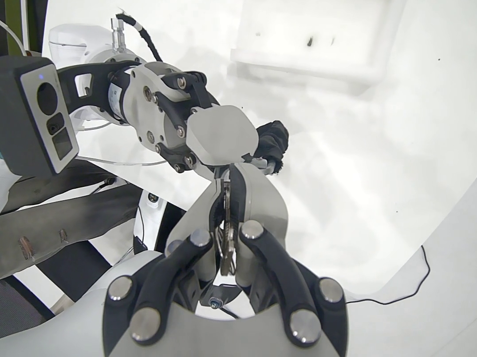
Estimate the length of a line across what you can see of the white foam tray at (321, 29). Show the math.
Physical size ≈ 26.2 cm
Edges: (243, 6), (397, 28)
Size in pixels = sqrt((397 - 243)^2 + (28 - 6)^2) = 156 px
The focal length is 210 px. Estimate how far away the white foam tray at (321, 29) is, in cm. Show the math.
Distance = focal length * physical size / size in pixels = 210 * 26.2 / 156 = 35.3 cm
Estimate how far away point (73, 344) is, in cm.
31.4
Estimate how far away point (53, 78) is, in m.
0.123
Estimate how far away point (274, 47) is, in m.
0.372
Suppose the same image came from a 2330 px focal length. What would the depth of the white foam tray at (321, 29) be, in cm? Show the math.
Distance = focal length * physical size / size in pixels = 2330 * 26.2 / 156 = 391.3 cm
